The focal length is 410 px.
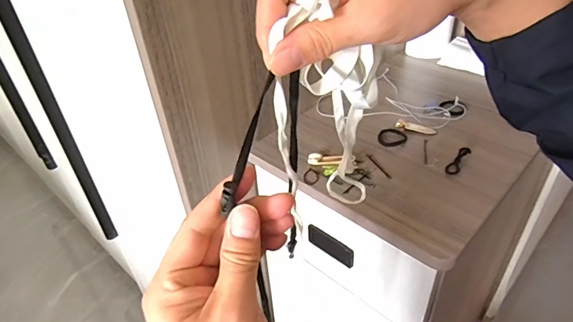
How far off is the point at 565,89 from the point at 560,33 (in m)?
0.045

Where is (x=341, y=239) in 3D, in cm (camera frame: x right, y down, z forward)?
(7.1, 10.2, 53.0)

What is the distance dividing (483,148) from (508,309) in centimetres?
79.0

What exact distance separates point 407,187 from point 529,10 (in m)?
0.261

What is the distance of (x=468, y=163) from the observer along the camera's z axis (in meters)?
0.519

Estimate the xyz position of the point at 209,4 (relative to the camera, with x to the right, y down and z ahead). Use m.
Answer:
(-0.081, -0.166, 0.436)

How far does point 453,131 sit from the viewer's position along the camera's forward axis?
0.578m

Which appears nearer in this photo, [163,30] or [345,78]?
[345,78]

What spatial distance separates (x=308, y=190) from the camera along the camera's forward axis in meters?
0.502

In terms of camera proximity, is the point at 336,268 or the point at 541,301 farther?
the point at 541,301

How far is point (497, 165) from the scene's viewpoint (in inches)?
20.42

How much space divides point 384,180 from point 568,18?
0.889ft

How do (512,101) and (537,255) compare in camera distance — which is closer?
(512,101)

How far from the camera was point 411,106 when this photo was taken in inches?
24.82

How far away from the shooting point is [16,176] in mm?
1656

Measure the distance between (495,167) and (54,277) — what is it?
1330 millimetres

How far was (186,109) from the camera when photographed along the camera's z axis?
1.526 feet

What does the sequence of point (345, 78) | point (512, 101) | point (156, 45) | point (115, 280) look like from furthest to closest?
point (115, 280), point (156, 45), point (512, 101), point (345, 78)

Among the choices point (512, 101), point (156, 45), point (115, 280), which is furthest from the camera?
point (115, 280)

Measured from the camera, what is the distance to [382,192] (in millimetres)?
483

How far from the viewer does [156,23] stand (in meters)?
0.396

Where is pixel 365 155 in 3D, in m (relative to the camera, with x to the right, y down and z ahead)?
(0.104, -0.007, 0.540)

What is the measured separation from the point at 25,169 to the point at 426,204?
68.31 inches
